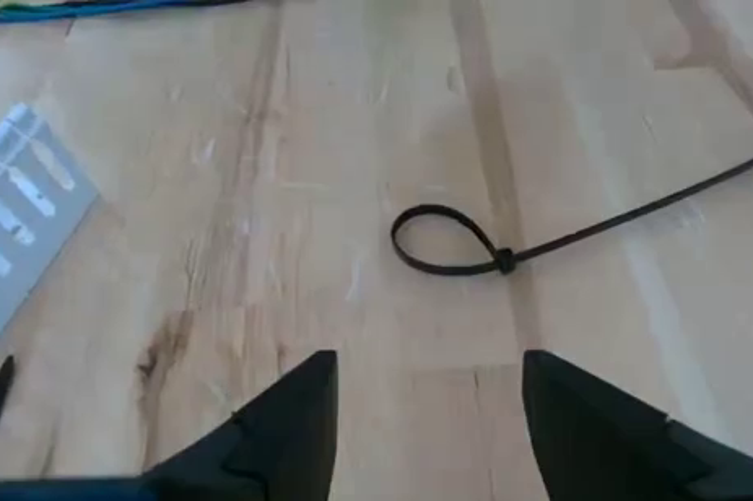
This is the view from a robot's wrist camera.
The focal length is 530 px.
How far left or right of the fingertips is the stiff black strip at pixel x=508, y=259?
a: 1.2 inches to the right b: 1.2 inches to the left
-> a
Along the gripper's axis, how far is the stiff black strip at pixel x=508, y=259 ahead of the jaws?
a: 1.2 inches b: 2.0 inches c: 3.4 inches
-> c
